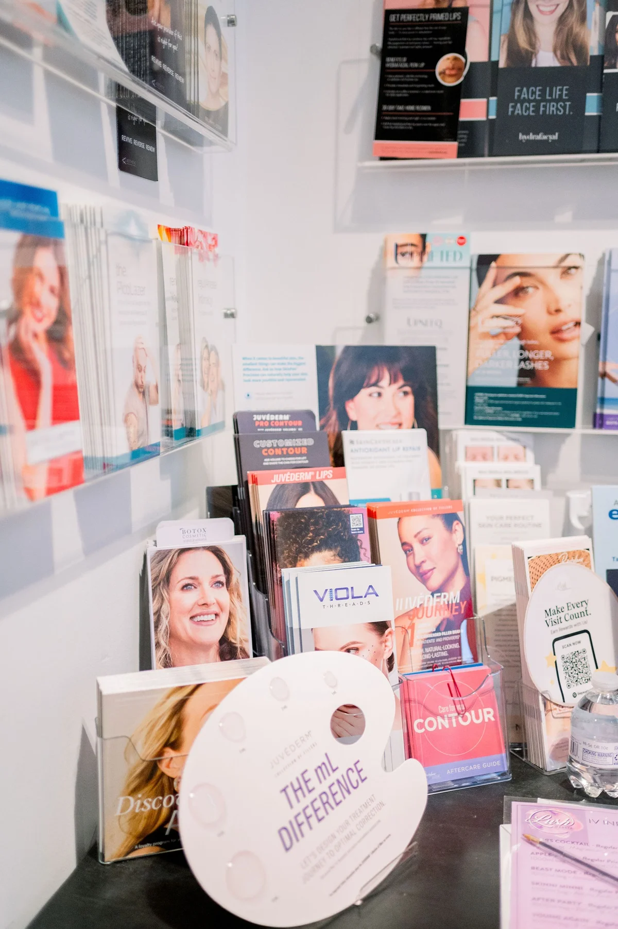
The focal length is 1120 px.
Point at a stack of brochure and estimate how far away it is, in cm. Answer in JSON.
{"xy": [115, 335], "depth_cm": 94.9}
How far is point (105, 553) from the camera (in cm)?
103.3
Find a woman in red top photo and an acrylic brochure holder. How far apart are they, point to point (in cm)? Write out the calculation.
Woman in red top photo: at (44, 361), depth ≈ 84.9 cm
Acrylic brochure holder: at (457, 724), depth ≈ 108.5 cm
Offset across the image ≈ 47.6 cm
Depth offset = 108.5 - 84.9 = 23.6 cm
Total distance = sqrt(offset across the image^2 + depth offset^2) = sqrt(47.6^2 + 23.6^2) = 53.1 cm
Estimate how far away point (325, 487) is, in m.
1.163
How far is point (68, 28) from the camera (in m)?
0.866
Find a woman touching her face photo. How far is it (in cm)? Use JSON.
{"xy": [529, 317], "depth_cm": 137.4}
